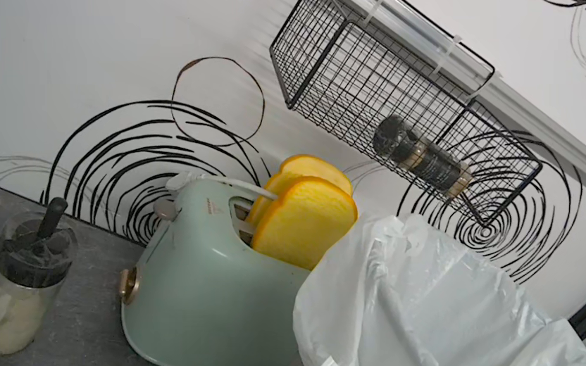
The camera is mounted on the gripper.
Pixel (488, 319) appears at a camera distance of 48.1 centimeters.
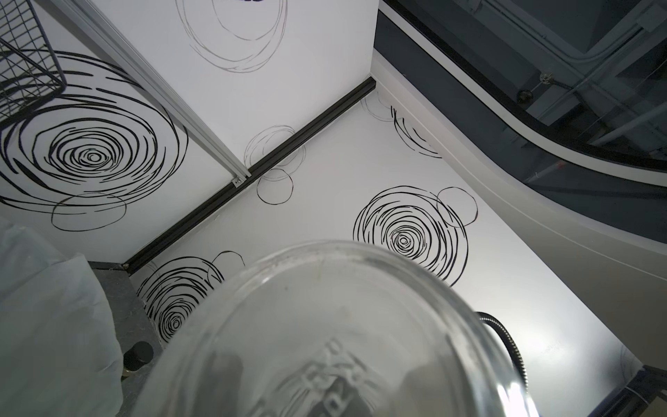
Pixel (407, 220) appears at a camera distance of 68.9 centimeters.
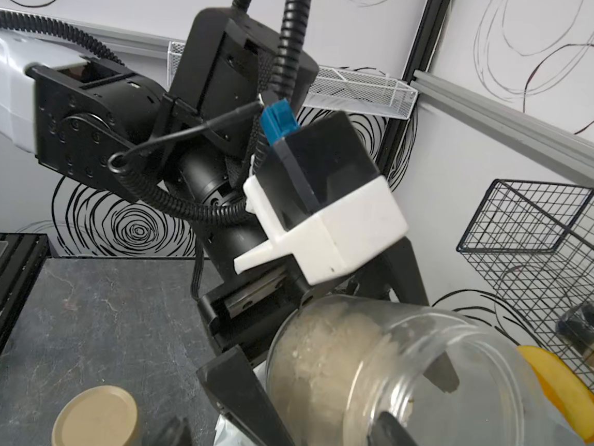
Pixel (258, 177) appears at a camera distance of 12.8 centimeters.
